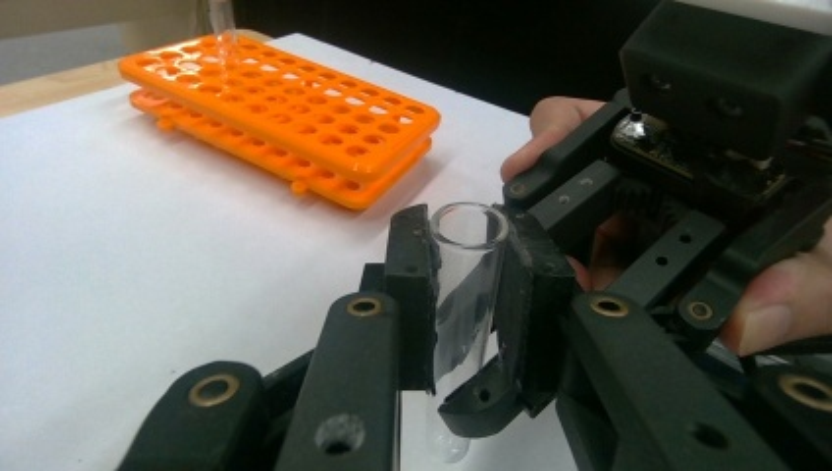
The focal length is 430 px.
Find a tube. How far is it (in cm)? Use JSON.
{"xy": [469, 226], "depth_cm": 10.5}
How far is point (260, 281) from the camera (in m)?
0.260
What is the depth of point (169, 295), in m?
0.242
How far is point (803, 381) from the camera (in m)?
0.062
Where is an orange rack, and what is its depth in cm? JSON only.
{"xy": [330, 132], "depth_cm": 30.9}
